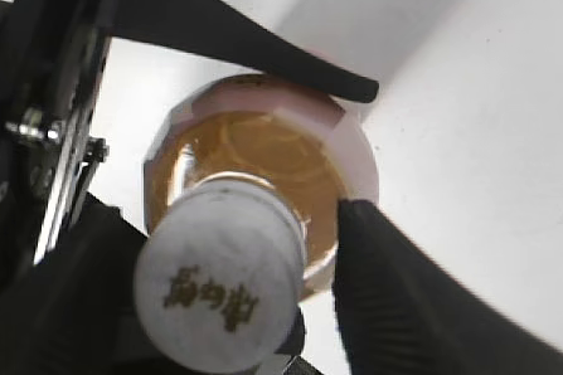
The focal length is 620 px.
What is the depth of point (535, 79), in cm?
29.4
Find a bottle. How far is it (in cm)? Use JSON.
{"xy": [251, 162], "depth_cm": 14.3}
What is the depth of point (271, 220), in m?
0.110
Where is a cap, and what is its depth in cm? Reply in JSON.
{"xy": [221, 266], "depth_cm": 10.2}
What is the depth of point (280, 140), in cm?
14.4
